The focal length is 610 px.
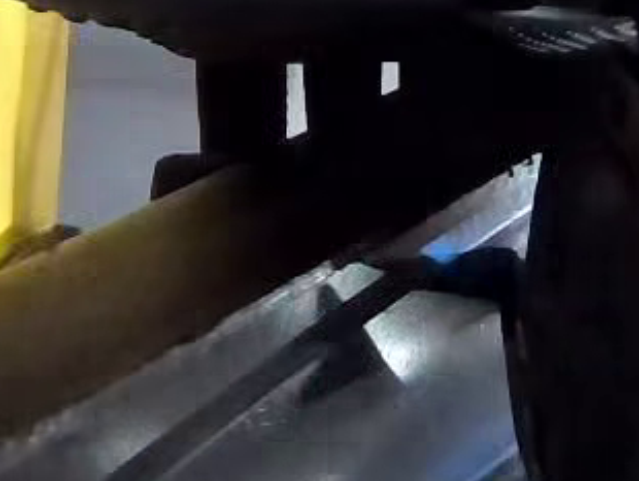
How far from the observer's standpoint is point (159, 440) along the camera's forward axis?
74 mm

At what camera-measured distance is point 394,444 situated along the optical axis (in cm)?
10.2

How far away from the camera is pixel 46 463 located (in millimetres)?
66

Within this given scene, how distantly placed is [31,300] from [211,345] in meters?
0.021

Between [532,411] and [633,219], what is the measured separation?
0.124ft

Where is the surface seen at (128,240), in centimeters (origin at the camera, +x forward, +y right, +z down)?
(8.0, -2.3, 0.0)

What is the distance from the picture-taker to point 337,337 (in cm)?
8.3

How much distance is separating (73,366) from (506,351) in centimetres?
6.6

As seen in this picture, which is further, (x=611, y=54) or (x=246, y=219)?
(x=246, y=219)

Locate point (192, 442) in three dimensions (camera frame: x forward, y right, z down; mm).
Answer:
(77, -14, 23)

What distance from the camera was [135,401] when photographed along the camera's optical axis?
6.8 centimetres

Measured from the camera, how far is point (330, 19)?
2.47 inches

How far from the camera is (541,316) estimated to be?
7.7 centimetres

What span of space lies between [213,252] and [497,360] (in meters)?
0.056

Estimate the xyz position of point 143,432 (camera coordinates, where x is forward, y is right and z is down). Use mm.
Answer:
(72, -19, 20)

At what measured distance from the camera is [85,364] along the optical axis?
2.67 inches

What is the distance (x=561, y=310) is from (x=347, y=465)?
0.143 feet

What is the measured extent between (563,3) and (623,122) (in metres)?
0.015

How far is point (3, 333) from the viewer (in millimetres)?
71
